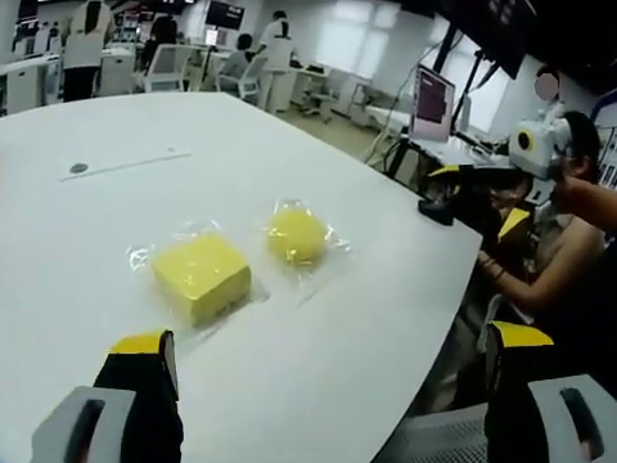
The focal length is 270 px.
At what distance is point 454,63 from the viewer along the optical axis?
3374 mm

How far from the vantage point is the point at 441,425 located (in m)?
0.176

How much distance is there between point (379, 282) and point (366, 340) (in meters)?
0.104

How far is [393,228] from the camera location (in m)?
0.499

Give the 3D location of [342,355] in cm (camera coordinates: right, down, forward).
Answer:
(3.3, 12.9, 26.0)

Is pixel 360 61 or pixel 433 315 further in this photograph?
pixel 360 61

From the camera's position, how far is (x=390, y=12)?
3.605 metres

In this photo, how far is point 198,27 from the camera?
467.2 centimetres

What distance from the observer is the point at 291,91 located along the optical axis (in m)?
3.851

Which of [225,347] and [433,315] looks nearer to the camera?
[225,347]

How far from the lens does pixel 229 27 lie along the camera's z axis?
8.968ft

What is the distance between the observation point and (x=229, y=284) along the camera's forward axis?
25.8 cm

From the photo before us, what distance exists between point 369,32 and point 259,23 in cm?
296.4

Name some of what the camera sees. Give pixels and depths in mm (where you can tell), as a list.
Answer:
- white oval counter (70, 270)
- round yellow silicone block (297, 234): 343 mm
- square yellow silicone block (202, 274): 247 mm

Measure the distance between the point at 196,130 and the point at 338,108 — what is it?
4.651 m

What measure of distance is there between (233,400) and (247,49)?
3254 millimetres

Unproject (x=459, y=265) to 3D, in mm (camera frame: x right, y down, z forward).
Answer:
(280, 69, 451)

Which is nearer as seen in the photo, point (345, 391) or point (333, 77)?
point (345, 391)
